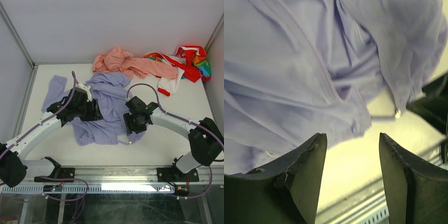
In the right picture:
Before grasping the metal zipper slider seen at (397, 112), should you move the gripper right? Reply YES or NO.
YES.
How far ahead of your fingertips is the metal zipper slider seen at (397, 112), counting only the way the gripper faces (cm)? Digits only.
14.8
